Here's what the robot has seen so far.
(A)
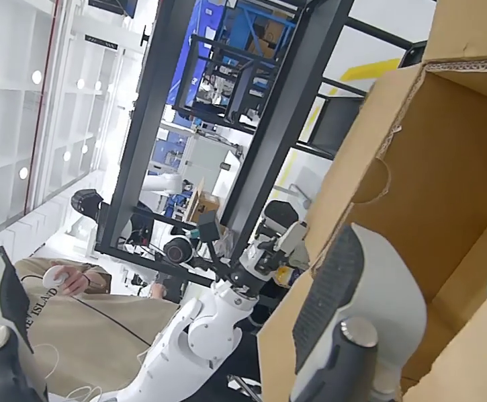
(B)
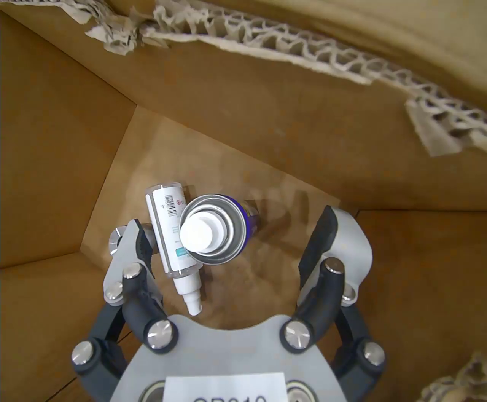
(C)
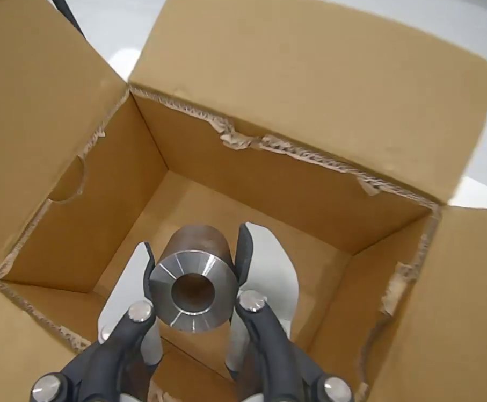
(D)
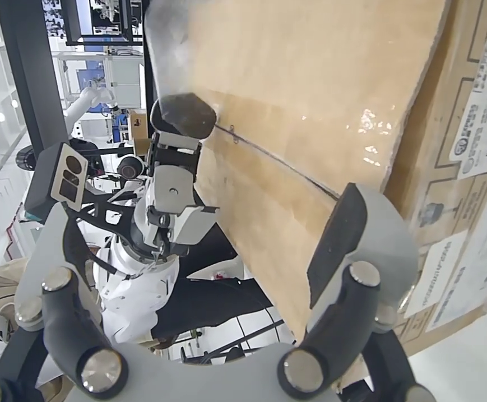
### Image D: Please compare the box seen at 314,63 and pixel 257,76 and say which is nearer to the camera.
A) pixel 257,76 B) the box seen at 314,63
B

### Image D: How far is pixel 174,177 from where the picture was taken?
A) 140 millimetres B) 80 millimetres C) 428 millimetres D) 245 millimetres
D

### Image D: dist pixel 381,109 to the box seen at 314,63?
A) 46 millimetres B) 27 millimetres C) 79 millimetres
A

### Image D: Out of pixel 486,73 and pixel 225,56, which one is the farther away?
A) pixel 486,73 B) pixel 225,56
B

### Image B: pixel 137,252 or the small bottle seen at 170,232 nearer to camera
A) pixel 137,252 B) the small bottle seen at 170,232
A

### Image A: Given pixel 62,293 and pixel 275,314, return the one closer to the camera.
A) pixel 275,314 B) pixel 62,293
A

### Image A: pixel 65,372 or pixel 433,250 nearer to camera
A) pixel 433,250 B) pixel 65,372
A

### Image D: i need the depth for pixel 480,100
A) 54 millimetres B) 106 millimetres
B

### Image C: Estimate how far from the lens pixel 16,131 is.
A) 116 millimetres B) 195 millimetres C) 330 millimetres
B

